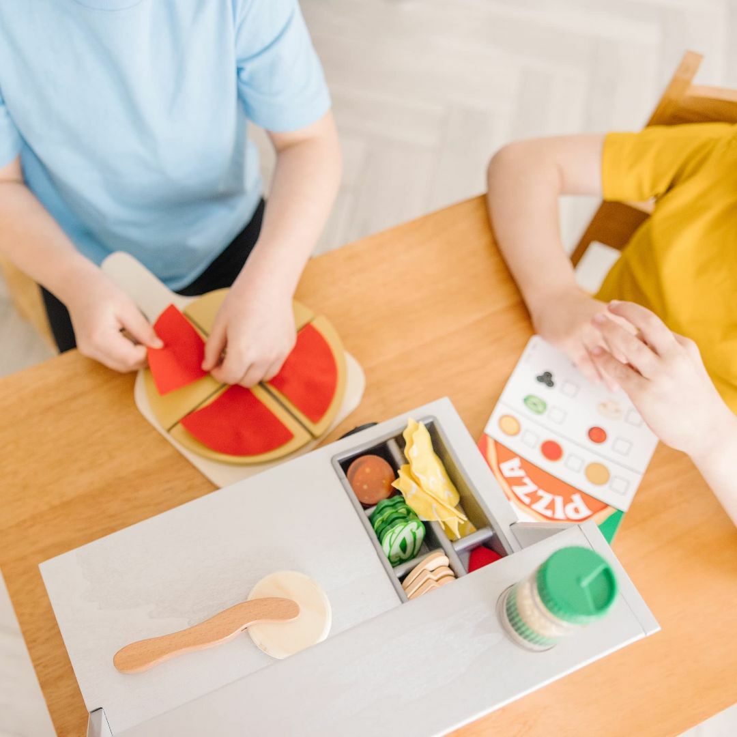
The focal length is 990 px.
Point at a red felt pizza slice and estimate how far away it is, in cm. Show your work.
Pixel: (240, 427)
Opposite edges: (174, 427), (304, 429)
Span in the image = √((304 - 174)² + (429 - 427)²) = 130 px
Actual span ≈ 12.3 cm
Distance from the camera = focal length · actual span / span in the image = 990 · 12.3 / 130 = 93.7 cm
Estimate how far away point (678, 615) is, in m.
0.91
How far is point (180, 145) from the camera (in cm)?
108.0
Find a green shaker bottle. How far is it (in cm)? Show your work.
Pixel: (558, 598)
Opposite edges: (506, 631), (609, 566)
Span in the image = √((609 - 506)² + (631 - 566)²) = 122 px
Actual span ≈ 7.7 cm
Distance from the camera = focal length · actual span / span in the image = 990 · 7.7 / 122 = 62.5 cm
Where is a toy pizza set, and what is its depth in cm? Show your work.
Pixel: (235, 410)
Opposite edges: (102, 268), (328, 430)
Span in the image = √((328 - 102)² + (430 - 268)²) = 278 px
Actual span ≈ 26.9 cm
Distance from the camera = focal length · actual span / span in the image = 990 · 26.9 / 278 = 95.8 cm
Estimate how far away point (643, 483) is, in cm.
96.5
